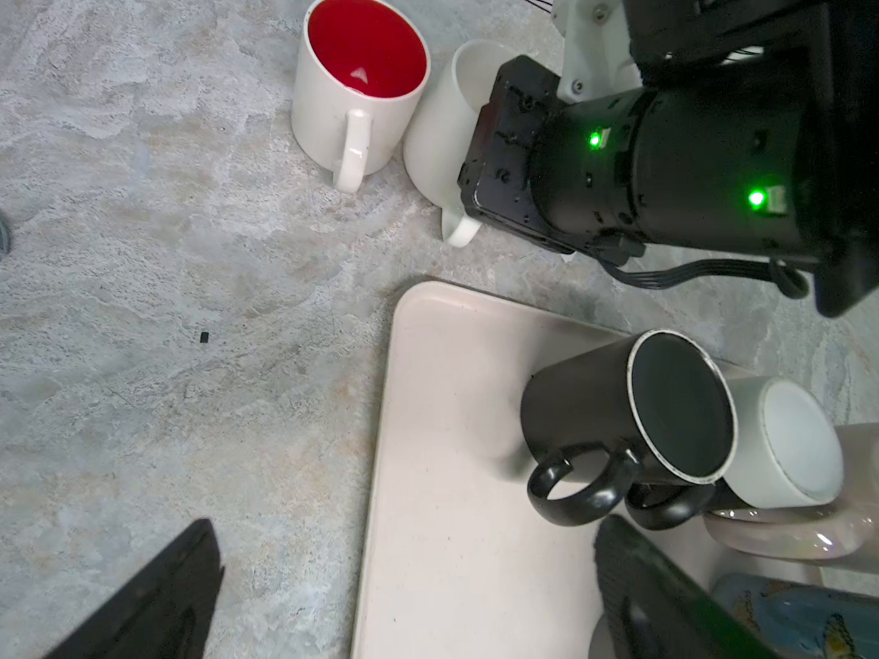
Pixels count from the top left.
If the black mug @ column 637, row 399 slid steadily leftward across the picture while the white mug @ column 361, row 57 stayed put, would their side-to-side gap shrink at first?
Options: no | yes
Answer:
yes
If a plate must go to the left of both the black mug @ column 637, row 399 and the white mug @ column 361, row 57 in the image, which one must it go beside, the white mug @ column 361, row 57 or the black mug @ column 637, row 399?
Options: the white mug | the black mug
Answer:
the white mug
